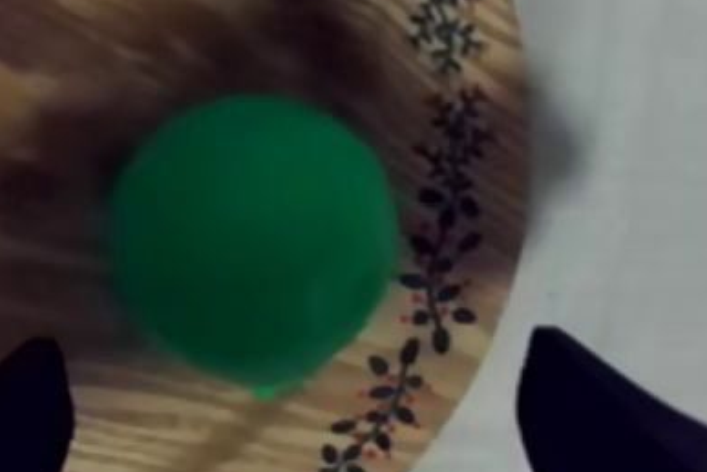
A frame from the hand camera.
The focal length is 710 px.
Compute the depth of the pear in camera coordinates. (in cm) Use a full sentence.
The scene depth at the pear is 13.6 centimeters.

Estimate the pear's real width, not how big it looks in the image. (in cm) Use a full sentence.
From the image, the width of the pear is estimated at 6.0 centimeters.

